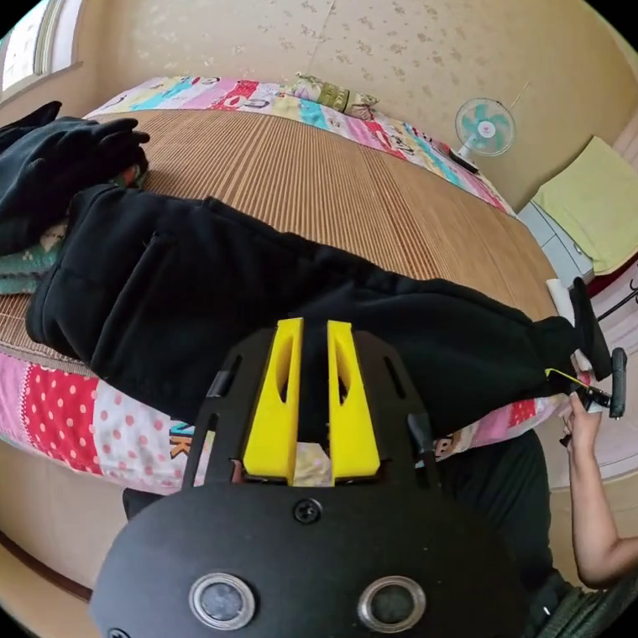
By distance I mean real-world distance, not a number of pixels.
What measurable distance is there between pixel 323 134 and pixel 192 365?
795 millimetres

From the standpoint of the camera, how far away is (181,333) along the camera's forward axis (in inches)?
6.89

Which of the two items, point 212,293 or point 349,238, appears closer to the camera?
point 212,293

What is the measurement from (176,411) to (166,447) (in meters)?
0.048

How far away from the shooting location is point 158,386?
15.7cm

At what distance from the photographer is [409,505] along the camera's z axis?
4.4 cm

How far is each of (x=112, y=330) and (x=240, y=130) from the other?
2.052ft

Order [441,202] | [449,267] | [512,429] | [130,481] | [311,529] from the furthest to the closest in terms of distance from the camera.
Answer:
[441,202] > [449,267] > [512,429] > [130,481] > [311,529]

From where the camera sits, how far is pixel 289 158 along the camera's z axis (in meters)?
0.478

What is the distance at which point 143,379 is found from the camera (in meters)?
0.153

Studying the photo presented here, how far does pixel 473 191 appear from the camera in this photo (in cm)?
85.8

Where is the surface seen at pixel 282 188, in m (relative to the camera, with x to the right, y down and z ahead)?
(-0.067, -0.244, 0.404)

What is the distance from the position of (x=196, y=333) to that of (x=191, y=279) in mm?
47

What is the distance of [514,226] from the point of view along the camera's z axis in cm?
83.9

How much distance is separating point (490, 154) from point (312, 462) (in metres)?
1.723

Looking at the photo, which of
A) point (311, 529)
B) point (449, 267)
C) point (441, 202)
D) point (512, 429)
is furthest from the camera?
point (441, 202)

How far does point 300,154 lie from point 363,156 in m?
0.239

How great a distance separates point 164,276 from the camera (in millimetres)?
173

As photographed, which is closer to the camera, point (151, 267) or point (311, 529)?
point (311, 529)

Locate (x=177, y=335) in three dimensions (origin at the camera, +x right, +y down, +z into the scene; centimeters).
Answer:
(-11.5, 1.3, 17.3)

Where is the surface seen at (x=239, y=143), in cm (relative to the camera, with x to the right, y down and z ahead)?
(-18.7, -42.0, 45.9)

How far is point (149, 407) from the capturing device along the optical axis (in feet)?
0.558
